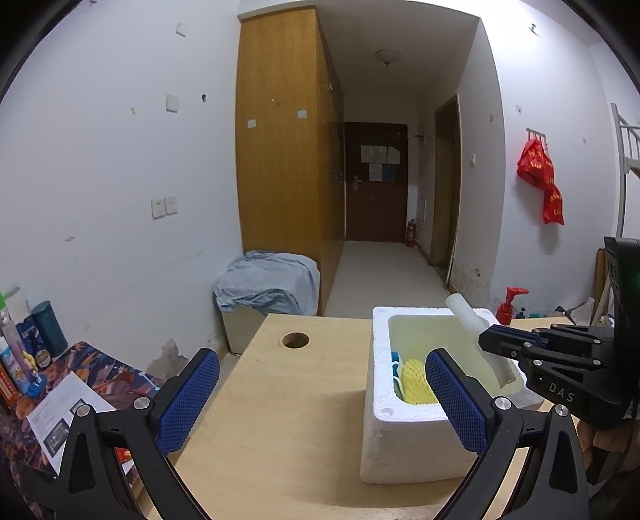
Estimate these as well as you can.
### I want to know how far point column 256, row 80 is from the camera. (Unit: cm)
It's roughly 127.7 cm from the lens.

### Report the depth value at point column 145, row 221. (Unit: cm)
Point column 145, row 221 sits about 82.9 cm away.

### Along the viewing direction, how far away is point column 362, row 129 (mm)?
Point column 362, row 129 sits about 3466 mm away.

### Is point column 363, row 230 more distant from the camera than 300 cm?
Yes.

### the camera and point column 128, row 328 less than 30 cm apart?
No.

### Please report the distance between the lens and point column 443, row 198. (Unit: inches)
Point column 443, row 198 sits about 103.3 in away.

